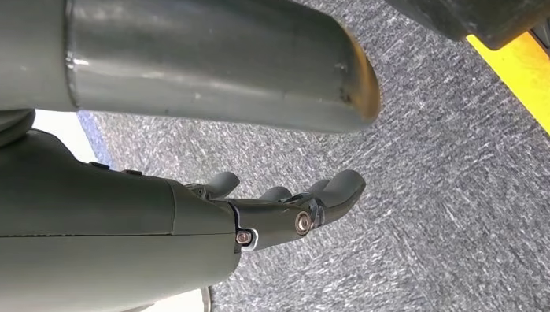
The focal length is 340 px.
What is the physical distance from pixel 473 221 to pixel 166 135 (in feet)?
2.908

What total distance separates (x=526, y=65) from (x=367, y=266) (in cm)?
47.6

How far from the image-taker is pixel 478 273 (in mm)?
608

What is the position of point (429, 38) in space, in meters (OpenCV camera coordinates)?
(0.271, -0.207, 0.597)

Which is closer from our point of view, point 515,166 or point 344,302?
point 515,166

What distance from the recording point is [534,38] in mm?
490

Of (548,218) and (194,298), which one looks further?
(194,298)

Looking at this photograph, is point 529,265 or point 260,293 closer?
point 529,265

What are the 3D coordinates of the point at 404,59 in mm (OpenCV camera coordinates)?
(239, -177, 626)

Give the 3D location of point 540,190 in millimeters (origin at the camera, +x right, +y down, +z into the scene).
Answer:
(419, 54, 535)

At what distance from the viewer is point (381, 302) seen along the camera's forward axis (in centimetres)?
73.4

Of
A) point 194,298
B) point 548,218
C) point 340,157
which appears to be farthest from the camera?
point 194,298

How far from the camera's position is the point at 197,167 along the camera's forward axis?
1.029m

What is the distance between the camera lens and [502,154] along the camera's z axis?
557mm

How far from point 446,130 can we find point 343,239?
0.323 m

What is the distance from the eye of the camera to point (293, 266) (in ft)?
2.845

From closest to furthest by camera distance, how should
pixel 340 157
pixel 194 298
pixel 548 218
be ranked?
pixel 548 218
pixel 340 157
pixel 194 298

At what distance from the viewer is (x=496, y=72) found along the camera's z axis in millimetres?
544

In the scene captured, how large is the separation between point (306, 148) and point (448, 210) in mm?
318

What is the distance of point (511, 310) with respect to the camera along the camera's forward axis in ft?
1.920

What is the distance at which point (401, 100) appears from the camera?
641 mm

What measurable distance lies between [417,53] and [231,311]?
0.891 metres

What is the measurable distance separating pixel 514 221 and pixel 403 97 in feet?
0.916
